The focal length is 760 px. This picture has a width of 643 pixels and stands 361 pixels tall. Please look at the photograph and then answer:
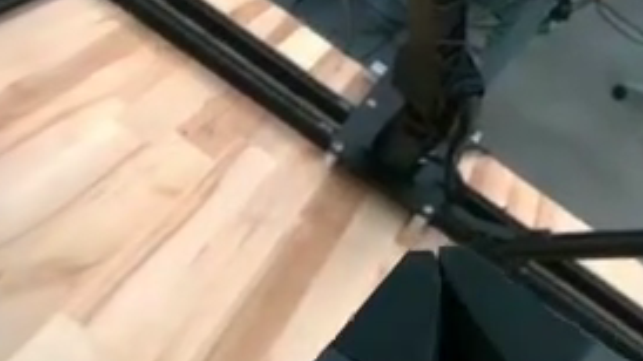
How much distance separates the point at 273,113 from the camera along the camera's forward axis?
77.1 cm

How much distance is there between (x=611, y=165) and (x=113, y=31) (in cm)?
250.8

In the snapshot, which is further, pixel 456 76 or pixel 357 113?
pixel 357 113

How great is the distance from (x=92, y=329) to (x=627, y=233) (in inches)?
18.85

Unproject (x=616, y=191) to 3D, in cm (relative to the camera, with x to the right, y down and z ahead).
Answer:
(108.9, 3.8, 275.1)

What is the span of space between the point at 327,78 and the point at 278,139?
142mm

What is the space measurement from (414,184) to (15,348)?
1.330ft

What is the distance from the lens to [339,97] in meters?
0.815

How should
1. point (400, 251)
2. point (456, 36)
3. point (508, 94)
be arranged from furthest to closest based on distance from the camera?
point (508, 94) > point (400, 251) > point (456, 36)

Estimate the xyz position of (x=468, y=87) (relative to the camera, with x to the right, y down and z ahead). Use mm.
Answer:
(128, -81, 655)

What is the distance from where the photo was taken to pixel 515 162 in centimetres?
254.4

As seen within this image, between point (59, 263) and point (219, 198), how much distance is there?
15.5 centimetres

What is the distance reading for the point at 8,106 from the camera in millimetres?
610

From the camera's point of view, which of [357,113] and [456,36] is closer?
[456,36]

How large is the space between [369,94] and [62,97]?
0.318m

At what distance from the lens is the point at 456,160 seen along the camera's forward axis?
0.738 meters

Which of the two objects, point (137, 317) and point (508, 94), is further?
point (508, 94)

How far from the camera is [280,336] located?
1.905ft

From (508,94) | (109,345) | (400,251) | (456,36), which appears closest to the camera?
(109,345)

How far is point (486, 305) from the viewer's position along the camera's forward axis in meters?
0.084

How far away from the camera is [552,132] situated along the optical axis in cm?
282.9

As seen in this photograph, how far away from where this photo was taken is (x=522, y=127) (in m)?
2.743

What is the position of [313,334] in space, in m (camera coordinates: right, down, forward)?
(-0.005, 0.119, 0.598)
